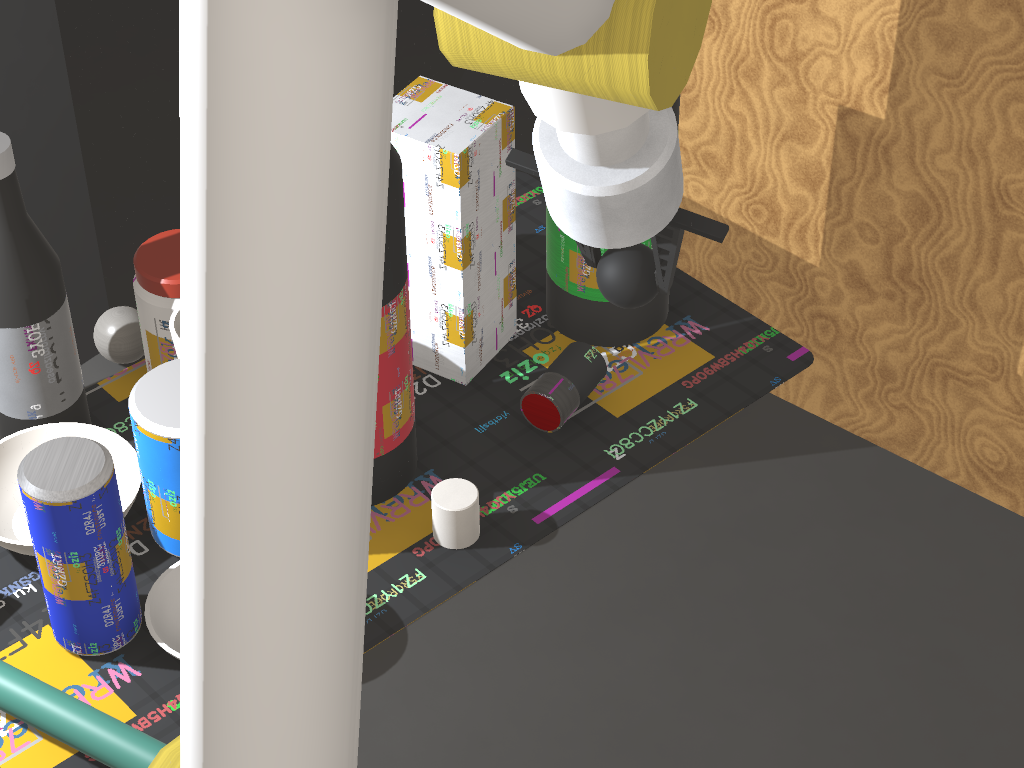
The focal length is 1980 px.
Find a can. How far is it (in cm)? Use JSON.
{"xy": [81, 544], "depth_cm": 111.1}
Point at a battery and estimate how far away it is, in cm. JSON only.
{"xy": [563, 387], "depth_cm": 131.0}
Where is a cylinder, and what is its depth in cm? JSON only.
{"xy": [455, 513], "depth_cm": 121.9}
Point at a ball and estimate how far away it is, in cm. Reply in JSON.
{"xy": [119, 335], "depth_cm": 135.3}
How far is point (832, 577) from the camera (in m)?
1.220
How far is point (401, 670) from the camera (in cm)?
116.5
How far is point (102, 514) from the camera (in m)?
1.108
